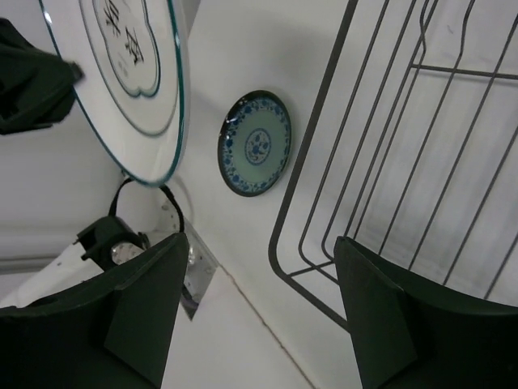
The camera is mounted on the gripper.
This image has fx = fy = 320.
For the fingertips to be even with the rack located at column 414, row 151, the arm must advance 16cm.
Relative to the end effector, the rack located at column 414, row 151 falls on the right.
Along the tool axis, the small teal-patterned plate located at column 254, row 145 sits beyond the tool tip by 28cm.
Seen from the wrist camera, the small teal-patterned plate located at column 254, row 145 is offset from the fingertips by 1cm left.
